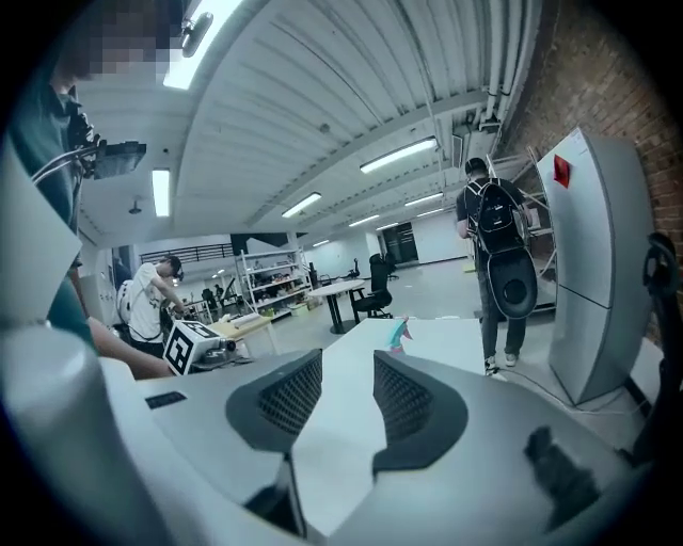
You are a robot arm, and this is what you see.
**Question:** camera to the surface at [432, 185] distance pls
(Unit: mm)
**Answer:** About 4092 millimeters.

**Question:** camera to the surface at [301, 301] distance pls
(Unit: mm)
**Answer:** About 4860 millimeters.

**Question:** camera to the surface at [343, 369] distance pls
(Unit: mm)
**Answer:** About 529 millimeters.

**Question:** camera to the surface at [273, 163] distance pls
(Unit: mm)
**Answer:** About 2094 millimeters.

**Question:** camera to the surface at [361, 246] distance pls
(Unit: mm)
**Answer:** About 4887 millimeters.

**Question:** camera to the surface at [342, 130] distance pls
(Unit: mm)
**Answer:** About 1747 millimeters.

